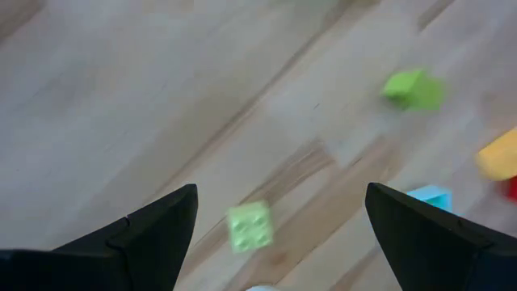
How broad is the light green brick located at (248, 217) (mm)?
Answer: Roughly 34 millimeters.
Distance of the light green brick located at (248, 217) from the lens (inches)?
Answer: Maybe 8.2 inches.
